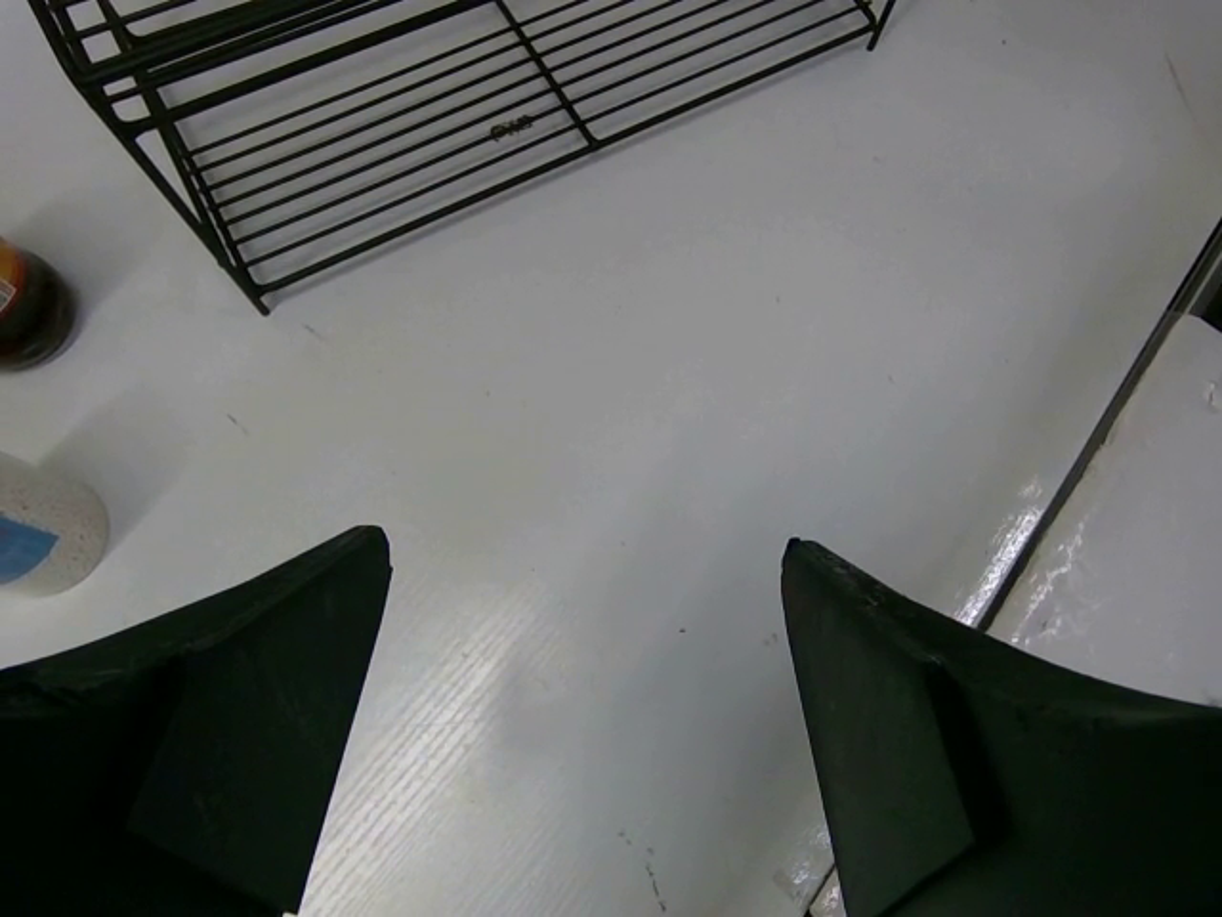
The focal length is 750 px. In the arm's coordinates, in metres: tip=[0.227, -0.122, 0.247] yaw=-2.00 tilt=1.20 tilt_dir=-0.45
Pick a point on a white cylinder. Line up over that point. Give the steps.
White cylinder: pixel (52, 520)
Where the gripper would land: (576, 646)
Gap right in the image ≈ -0.239 m
Gap up in the image ≈ 0.047 m
Image right, in the arm's axes = (cos(yaw), sin(yaw)) = (cos(-2.00), sin(-2.00)) = (-0.416, -0.909)
Image up, in the arm's axes = (-sin(yaw), cos(yaw)) = (0.909, -0.416)
Move = gap right · image right + gap up · image up = -0.239 · (-0.416, -0.909) + 0.047 · (0.909, -0.416) = (0.142, 0.198) m
New position = tip + move = (0.227, -0.122) + (0.142, 0.198) = (0.369, 0.076) m
Distance to move = √(0.142² + 0.198²) = 0.244 m
Already lined up (within 0.02 m)? 0.244 ≥ 0.02, so no
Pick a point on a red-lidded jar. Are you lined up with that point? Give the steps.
Red-lidded jar: pixel (35, 304)
Where the gripper would land: (576, 646)
Gap right in the image ≈ -0.279 m
Gap up in the image ≈ 0.160 m
Image right, in the arm's axes = (cos(yaw), sin(yaw)) = (cos(-2.00), sin(-2.00)) = (-0.416, -0.909)
Image up, in the arm's axes = (-sin(yaw), cos(yaw)) = (0.909, -0.416)
Move = gap right · image right + gap up · image up = -0.279 · (-0.416, -0.909) + 0.160 · (0.909, -0.416) = (0.262, 0.187) m
New position = tip + move = (0.227, -0.122) + (0.262, 0.187) = (0.489, 0.065) m
Distance to move = √(0.262² + 0.187²) = 0.322 m
Lined up (within 0.02 m)? 0.322 ≥ 0.02, so no
